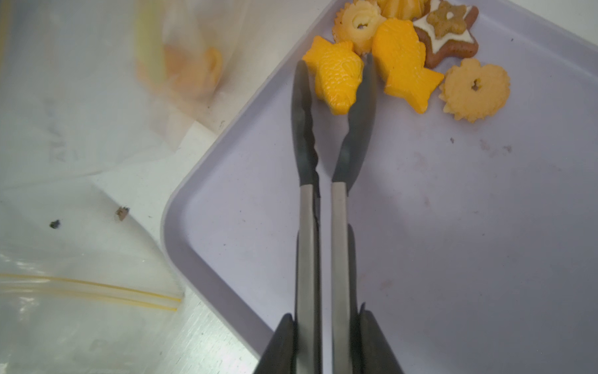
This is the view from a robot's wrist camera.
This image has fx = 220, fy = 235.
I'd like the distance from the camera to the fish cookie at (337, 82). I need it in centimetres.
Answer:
14.2 centimetres
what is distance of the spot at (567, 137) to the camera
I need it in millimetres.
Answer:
145 millimetres
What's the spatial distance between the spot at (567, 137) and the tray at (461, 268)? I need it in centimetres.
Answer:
11.0 centimetres
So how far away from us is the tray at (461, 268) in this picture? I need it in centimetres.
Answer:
13.3 centimetres
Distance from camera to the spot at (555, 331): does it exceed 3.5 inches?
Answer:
yes
